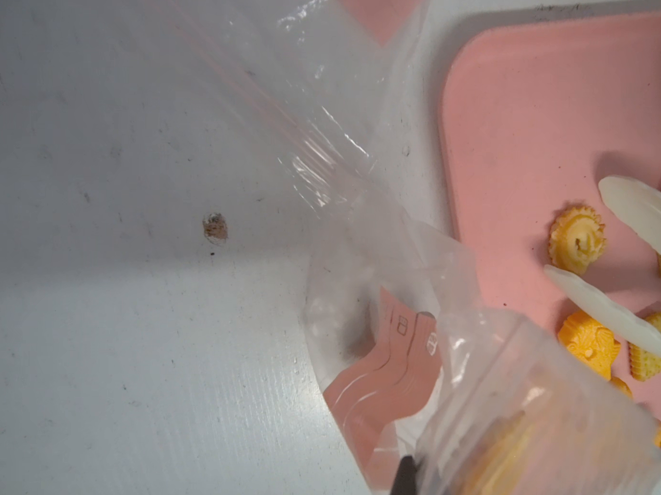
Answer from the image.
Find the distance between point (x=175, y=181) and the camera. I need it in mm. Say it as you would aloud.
One hundred sixty-two millimetres
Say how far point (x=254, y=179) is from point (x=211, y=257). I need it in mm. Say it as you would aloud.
Forty millimetres
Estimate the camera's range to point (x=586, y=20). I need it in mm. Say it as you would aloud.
One hundred fifty-eight millimetres
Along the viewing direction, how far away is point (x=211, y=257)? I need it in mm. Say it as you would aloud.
One hundred sixty-seven millimetres
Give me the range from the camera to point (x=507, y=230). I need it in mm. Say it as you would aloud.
One hundred seventy-eight millimetres
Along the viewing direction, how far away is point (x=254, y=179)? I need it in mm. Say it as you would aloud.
One hundred sixty-five millimetres
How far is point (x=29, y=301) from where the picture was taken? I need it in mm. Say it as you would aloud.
One hundred sixty-four millimetres
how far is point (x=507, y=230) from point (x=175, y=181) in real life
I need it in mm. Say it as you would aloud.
One hundred seventy-four millimetres
